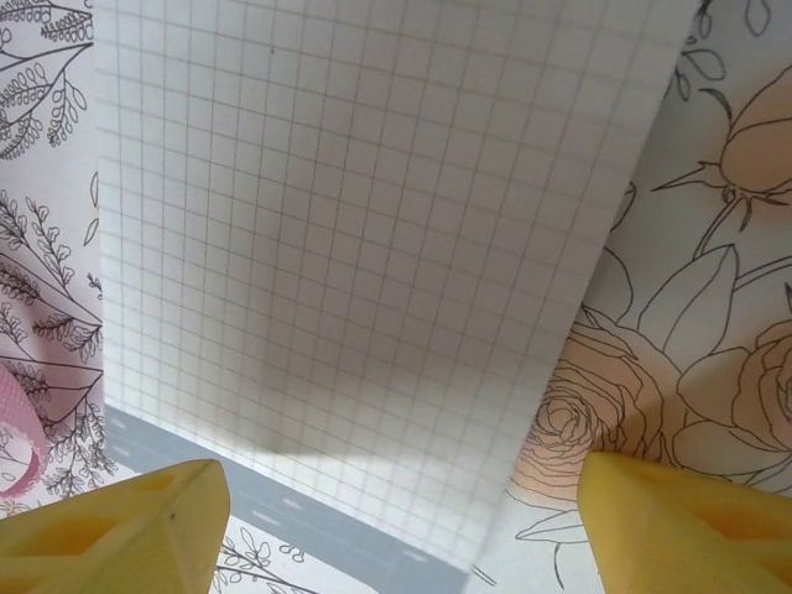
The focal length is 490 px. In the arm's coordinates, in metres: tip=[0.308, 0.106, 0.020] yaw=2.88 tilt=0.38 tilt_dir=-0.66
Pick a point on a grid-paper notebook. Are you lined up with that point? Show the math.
Grid-paper notebook: at (360, 236)
Where the gripper would land: (422, 449)
Gap right in the picture ≈ -0.011 m
Gap up in the picture ≈ 0.046 m
Picture right, in the arm's axes = (cos(yaw), sin(yaw)) = (cos(2.88), sin(2.88)) = (-0.966, 0.259)
Picture up, in the arm's axes = (-sin(yaw), cos(yaw)) = (-0.259, -0.966)
Move = gap right × picture right + gap up × picture up = -0.011 × (-0.966, 0.259) + 0.046 × (-0.259, -0.966) = (-0.001, -0.047) m
New position = tip + move = (0.308, 0.106) + (-0.001, -0.047) = (0.307, 0.059) m
Distance to move = √((-0.001)² + (-0.047)²) = 0.047 m
Lined up (within 0.02 m)? 0.047 ≥ 0.02, so no
